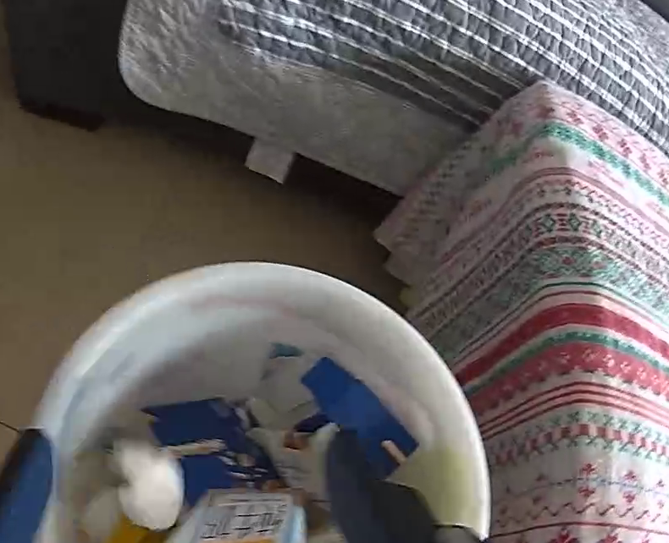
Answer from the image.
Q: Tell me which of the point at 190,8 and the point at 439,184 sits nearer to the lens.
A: point at 190,8
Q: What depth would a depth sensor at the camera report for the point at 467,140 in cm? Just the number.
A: 50.7
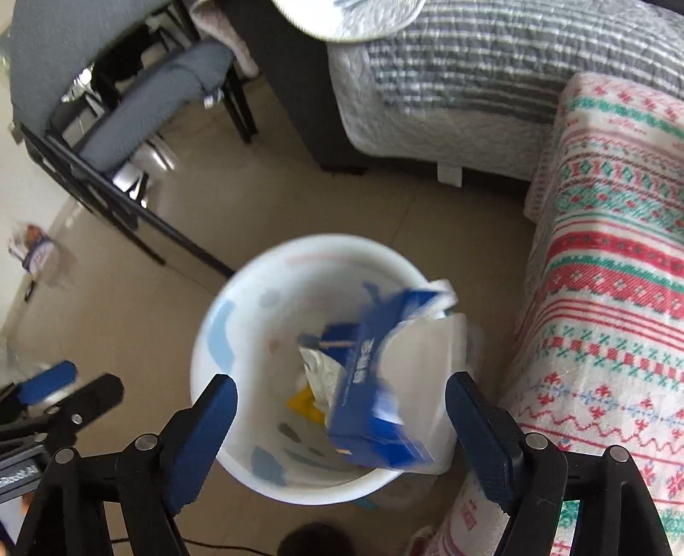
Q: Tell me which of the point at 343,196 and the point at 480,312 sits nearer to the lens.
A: point at 480,312
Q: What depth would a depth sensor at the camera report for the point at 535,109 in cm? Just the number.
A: 30.7
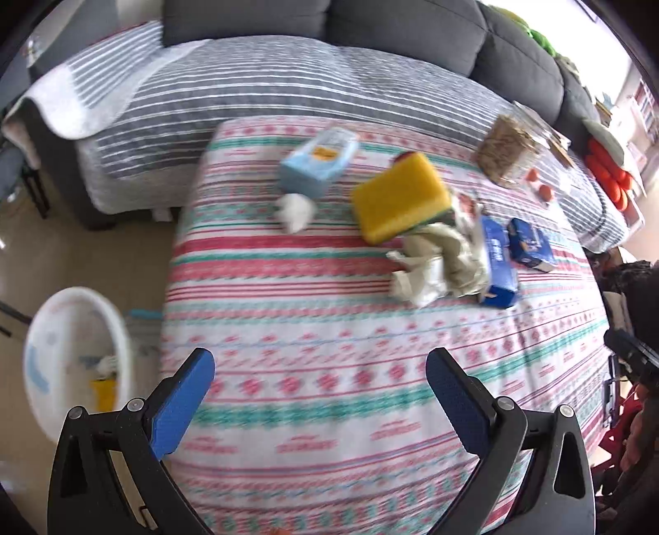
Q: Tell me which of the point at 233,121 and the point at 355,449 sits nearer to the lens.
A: point at 355,449
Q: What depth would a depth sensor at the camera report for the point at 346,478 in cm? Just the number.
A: 15.4
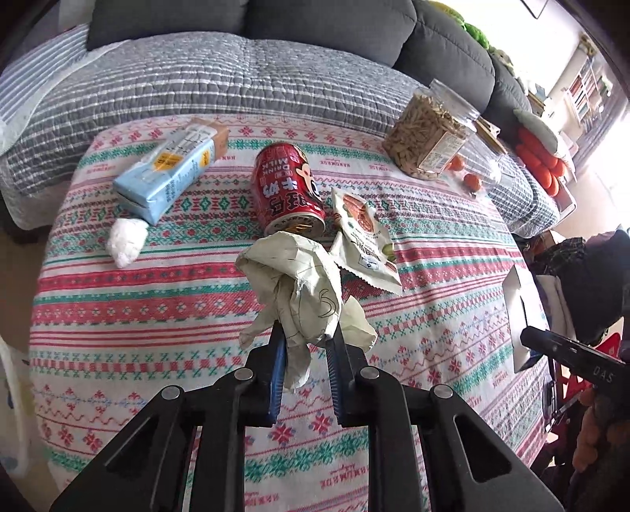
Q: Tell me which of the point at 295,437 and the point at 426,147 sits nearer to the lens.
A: point at 295,437
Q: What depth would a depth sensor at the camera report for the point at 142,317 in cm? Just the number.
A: 15.0
